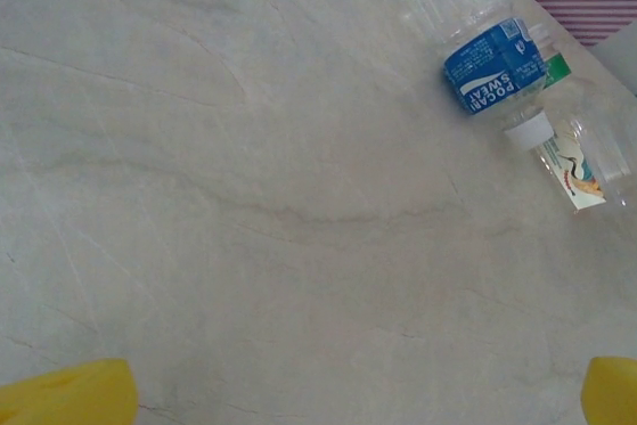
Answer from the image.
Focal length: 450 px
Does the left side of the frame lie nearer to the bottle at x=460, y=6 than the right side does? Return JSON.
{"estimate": "no"}

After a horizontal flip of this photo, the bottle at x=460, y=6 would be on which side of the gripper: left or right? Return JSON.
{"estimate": "left"}

